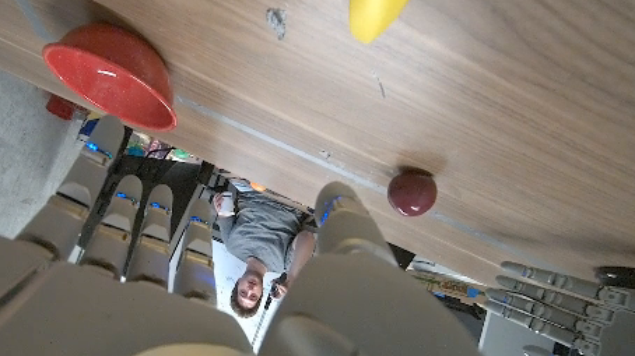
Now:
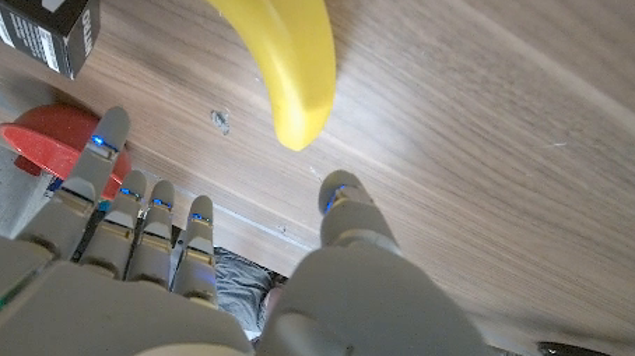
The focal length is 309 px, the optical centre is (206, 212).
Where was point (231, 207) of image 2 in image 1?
[273, 133]
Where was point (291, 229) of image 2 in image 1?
[337, 154]
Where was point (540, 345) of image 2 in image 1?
[599, 270]
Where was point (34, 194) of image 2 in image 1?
[65, 141]
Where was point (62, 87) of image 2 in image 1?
[103, 0]
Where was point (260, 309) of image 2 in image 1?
[288, 252]
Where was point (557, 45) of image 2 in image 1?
out of view
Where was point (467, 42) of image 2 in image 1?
out of view
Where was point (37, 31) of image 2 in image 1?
out of view
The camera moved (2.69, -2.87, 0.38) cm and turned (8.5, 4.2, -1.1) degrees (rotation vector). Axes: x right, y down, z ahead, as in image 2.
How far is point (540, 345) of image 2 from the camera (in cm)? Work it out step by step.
In image 1: (599, 270)
Lens distortion: small, but non-square pixels can throw off triangulation
Depth by eye: about 45.5 cm
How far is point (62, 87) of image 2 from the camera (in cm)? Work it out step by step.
In image 1: (103, 0)
Lens distortion: small, but non-square pixels can throw off triangulation
Depth by eye: about 31.5 cm
